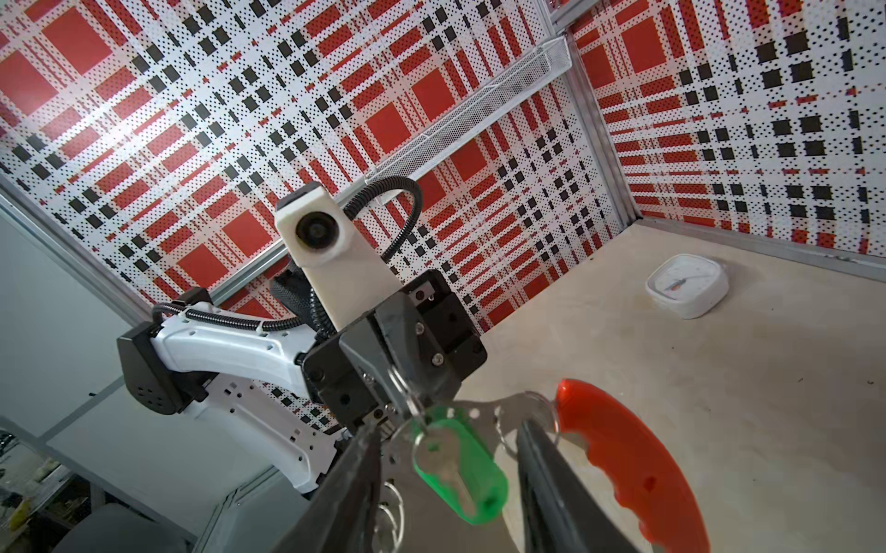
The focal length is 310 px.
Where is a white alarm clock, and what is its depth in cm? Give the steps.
Pixel: (687, 285)
Edges: (668, 260), (709, 308)
Apparent span = √((709 - 668)² + (308 - 260)²) = 63 px
Real span ≈ 9.6 cm
Depth = focal length · real span / apparent span = 310 · 9.6 / 63 = 47.2 cm
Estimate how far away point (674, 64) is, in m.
0.505
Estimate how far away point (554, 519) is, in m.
0.065
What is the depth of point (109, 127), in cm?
56.1
